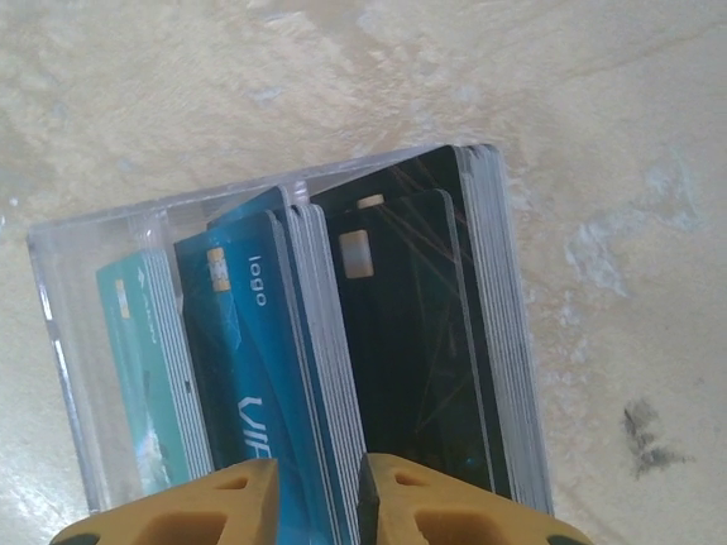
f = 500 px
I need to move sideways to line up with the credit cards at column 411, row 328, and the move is 1.9 centimeters right.
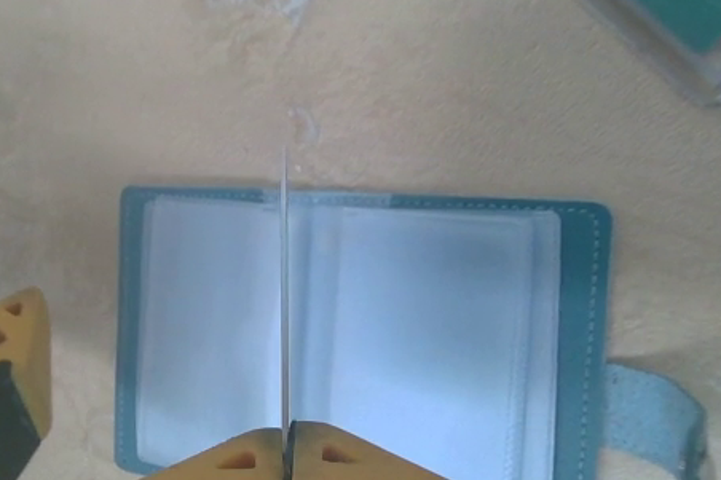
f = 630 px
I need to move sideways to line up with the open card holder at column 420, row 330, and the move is 3.7 centimeters right.
